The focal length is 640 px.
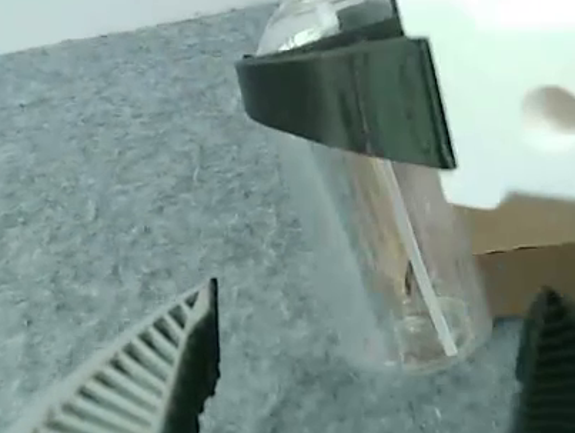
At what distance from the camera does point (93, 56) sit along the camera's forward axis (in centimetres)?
51.0

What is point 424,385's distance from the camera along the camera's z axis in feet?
0.93

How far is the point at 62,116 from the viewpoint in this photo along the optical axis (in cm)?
45.2

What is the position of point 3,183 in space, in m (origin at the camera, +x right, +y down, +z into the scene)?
(-0.176, -0.020, 0.400)

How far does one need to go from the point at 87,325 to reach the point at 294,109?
22.6 cm

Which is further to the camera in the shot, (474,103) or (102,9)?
(102,9)

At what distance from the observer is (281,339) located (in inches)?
11.94

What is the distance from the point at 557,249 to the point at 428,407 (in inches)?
3.41

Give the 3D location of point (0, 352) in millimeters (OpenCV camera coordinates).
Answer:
(-137, 64, 310)

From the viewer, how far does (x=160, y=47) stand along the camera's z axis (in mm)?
514

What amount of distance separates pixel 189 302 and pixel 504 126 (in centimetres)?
6.4

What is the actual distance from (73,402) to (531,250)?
0.740 ft

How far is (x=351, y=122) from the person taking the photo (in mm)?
111

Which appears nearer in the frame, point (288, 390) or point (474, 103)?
point (474, 103)

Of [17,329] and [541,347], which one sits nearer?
[541,347]

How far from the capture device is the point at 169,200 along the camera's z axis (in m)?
0.38

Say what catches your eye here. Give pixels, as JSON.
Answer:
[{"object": "bottle", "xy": [390, 246]}]

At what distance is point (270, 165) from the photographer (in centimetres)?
40.0
